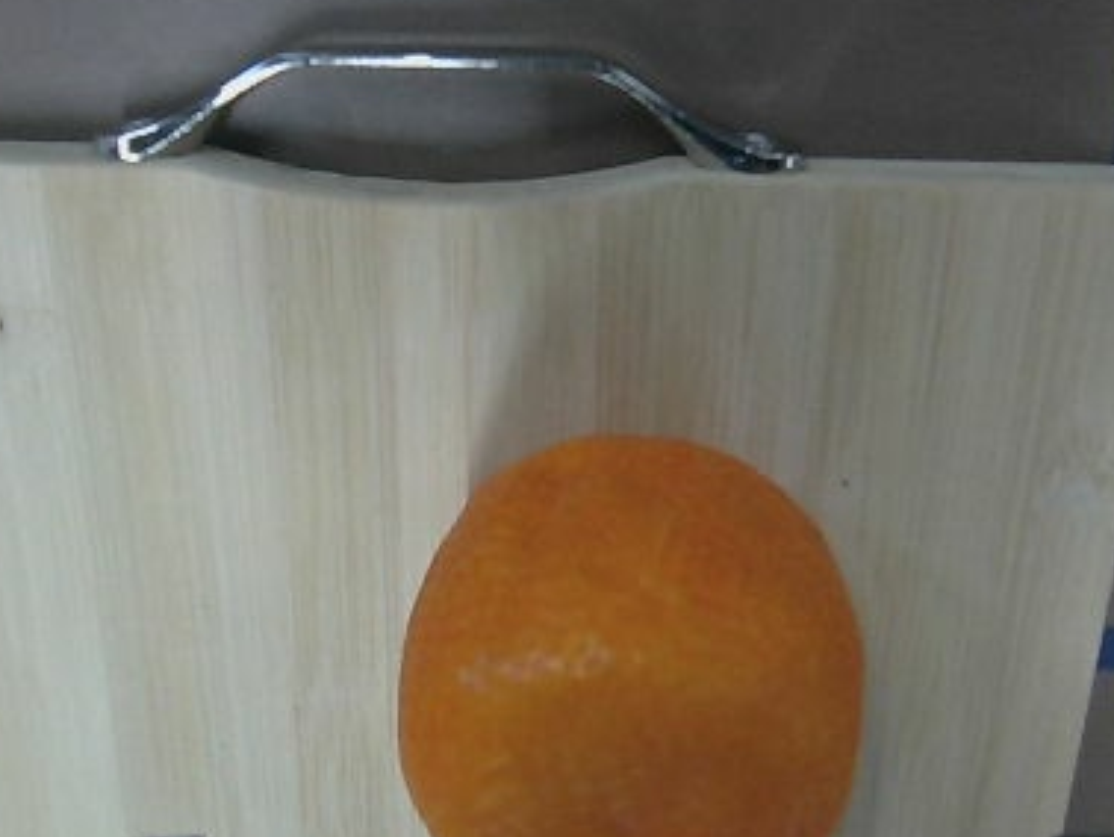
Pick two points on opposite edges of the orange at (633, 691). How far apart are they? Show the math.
True span ≈ 6.7 cm
Edges: (402, 691), (862, 691)
Span in the image = 862 - 402 = 460 px
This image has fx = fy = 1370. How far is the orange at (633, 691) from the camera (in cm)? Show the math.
Depth = focal length * true span / span in the image = 1370 * 6.7 / 460 = 20.0 cm
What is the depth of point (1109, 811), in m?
0.274
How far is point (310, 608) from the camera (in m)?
0.261
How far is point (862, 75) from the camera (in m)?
0.222
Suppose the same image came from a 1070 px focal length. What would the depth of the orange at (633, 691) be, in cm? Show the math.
Depth = focal length * true span / span in the image = 1070 * 6.7 / 460 = 15.6 cm
